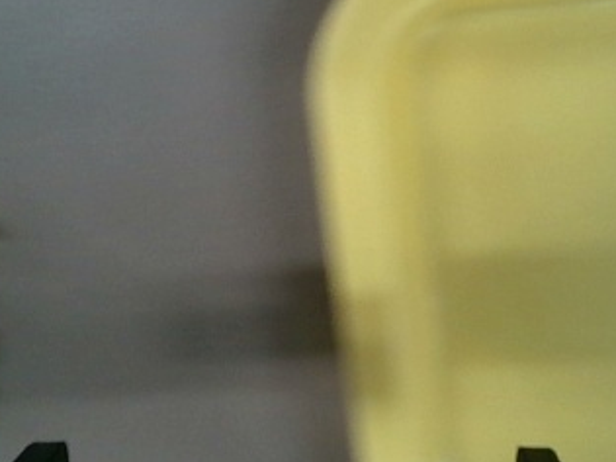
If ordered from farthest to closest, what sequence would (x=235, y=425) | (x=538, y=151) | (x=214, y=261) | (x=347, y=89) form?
(x=235, y=425)
(x=214, y=261)
(x=538, y=151)
(x=347, y=89)

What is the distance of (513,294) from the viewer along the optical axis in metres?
0.220

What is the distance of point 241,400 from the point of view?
24.3 cm

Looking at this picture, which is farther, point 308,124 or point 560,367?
point 560,367

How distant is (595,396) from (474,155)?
0.089m

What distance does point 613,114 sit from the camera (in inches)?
7.74

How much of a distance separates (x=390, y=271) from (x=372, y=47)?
2.29 inches

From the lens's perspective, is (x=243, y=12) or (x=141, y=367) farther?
(x=141, y=367)

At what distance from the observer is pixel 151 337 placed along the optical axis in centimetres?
23.6

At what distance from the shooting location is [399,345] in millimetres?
209

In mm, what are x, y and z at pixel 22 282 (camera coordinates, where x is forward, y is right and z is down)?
(231, -85, 15)

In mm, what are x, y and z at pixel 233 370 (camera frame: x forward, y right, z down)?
(239, -23, 43)

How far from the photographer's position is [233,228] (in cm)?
21.9

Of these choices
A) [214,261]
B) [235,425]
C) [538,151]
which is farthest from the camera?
[235,425]

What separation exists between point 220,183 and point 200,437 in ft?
0.289

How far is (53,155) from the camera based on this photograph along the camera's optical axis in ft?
0.703

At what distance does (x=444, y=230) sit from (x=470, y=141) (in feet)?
0.087

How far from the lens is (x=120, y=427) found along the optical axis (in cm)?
25.0

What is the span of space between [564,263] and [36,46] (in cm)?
15.7

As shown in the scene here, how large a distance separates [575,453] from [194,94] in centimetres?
16.3

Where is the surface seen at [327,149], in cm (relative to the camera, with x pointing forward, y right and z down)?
(18.2, 0.5, -2.0)

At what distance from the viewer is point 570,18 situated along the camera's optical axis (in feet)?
0.615

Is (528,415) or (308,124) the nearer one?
(308,124)
